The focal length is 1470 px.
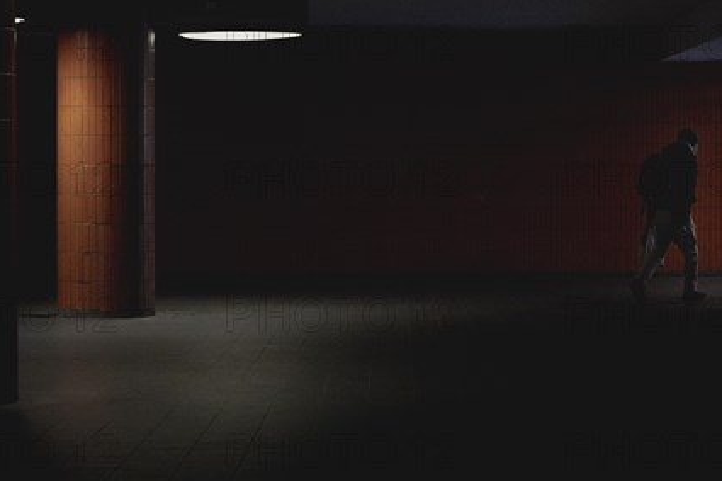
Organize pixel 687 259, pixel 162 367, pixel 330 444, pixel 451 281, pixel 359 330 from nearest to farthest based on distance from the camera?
pixel 330 444, pixel 162 367, pixel 359 330, pixel 687 259, pixel 451 281

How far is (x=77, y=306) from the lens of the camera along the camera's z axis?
14343mm

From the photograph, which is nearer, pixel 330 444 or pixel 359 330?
pixel 330 444

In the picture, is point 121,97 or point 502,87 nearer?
point 121,97

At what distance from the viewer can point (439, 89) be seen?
19.8 metres

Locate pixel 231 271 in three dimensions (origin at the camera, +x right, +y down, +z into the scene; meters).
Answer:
(-1.75, 0.42, 20.00)

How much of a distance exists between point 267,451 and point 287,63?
13619 millimetres

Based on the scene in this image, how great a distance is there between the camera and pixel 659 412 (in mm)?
7802

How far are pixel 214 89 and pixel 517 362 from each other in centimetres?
1056

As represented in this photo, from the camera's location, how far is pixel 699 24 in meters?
16.7

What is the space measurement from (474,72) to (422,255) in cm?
260

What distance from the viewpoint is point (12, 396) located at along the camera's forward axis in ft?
27.2

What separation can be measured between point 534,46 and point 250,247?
4711mm

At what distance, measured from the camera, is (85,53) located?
14.1 meters

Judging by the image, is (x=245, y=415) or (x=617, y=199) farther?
(x=617, y=199)

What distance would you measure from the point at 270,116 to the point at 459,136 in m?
2.57

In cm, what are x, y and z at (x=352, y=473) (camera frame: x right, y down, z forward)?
(-3, 96, 608)

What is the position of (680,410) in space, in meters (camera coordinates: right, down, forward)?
(1.71, 0.91, 7.85)

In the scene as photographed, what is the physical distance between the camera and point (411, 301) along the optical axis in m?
15.6

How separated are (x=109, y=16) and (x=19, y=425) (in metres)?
7.12

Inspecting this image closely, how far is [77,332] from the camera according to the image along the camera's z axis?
12.6 meters

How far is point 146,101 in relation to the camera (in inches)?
563

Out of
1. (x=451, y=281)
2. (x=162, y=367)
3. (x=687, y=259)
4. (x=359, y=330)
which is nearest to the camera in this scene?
(x=162, y=367)
